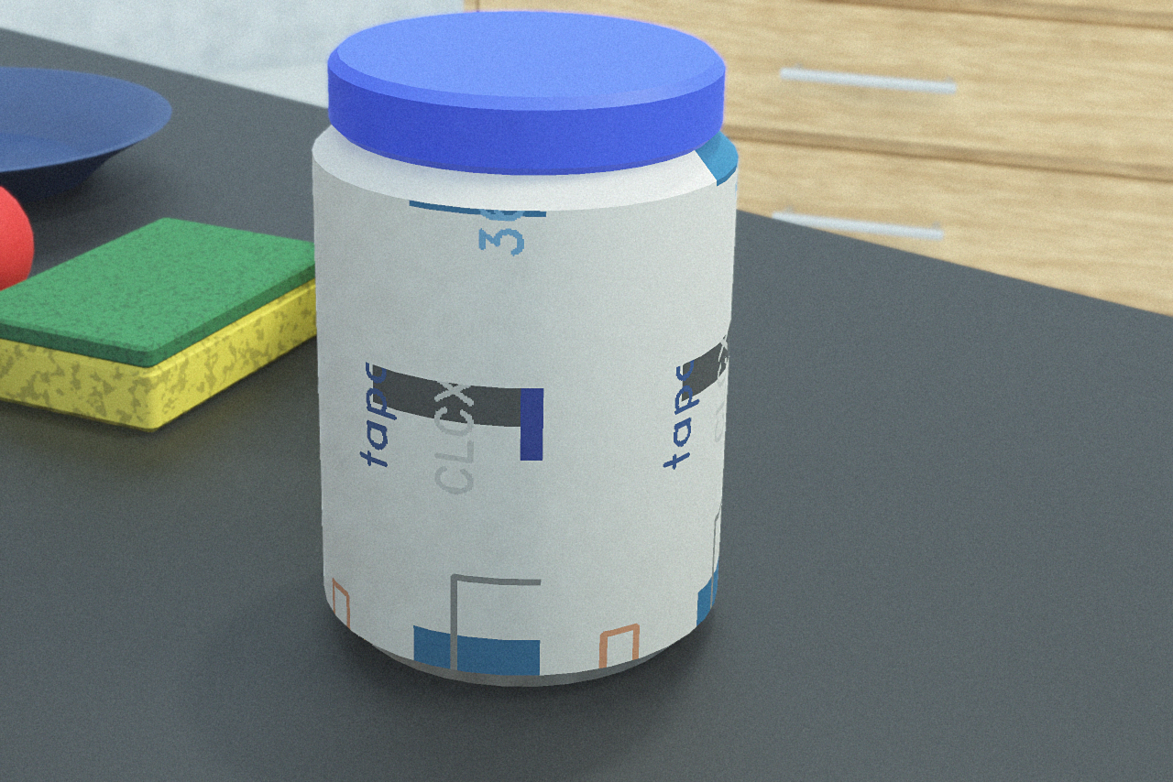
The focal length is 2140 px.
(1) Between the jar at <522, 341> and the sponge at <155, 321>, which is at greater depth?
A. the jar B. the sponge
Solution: B.
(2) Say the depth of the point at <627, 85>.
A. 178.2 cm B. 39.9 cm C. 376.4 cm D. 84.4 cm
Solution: B.
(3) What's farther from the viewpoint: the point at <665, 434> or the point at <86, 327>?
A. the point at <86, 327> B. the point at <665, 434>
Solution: A.
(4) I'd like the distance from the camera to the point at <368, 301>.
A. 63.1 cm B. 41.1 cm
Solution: B.
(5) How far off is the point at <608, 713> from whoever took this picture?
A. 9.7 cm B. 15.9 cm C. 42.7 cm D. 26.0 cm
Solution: C.
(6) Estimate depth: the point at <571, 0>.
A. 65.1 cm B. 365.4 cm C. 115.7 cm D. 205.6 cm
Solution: D.
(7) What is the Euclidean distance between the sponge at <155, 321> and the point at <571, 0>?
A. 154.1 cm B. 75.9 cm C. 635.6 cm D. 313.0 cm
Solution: A.
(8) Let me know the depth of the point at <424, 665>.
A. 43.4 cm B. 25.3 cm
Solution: A.
